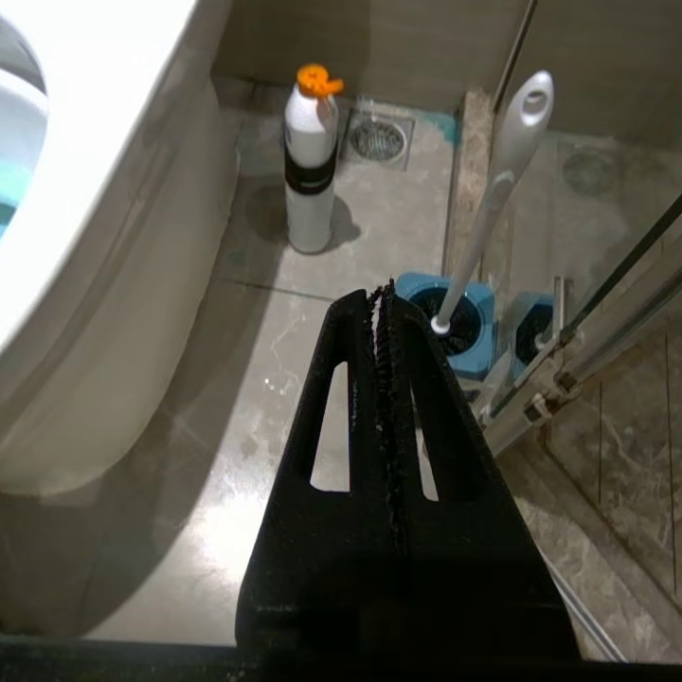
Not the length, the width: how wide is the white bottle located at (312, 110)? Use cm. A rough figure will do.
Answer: 6 cm or so.
